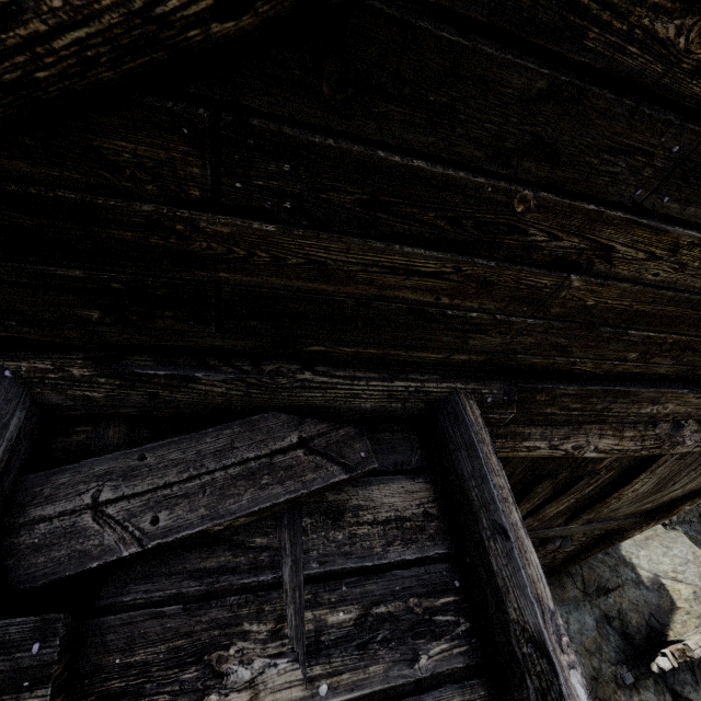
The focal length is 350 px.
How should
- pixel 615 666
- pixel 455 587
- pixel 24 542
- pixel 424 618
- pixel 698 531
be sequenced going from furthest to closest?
pixel 698 531 > pixel 615 666 > pixel 455 587 > pixel 424 618 > pixel 24 542

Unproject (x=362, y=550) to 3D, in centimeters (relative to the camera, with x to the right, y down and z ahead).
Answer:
(5, 93, 163)

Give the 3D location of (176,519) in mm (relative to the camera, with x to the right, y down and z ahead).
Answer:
(-674, 657, 1361)

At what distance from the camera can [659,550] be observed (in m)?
8.48

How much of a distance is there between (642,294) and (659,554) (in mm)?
10305

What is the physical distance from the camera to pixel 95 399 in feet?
5.09

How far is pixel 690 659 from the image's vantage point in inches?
251

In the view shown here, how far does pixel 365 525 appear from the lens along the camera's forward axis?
170 centimetres

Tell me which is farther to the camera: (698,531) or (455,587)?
(698,531)

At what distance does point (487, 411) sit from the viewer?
222 centimetres

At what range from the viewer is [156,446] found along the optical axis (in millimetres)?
1494

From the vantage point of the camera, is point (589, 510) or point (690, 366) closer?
point (690, 366)

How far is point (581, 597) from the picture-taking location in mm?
7148

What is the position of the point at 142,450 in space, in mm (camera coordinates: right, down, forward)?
(-876, 423, 1479)

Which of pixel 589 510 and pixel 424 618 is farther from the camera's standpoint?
pixel 589 510

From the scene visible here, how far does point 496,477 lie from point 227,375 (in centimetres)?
147

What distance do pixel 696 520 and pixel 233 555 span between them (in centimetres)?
1320

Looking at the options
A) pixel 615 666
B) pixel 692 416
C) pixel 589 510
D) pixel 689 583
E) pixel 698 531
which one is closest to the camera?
pixel 692 416

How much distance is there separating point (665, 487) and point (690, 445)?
1.64 m

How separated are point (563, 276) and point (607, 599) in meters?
9.04

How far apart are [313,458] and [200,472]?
0.47 metres

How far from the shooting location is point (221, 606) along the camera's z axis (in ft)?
4.51

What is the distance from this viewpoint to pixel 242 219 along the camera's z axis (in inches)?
44.9
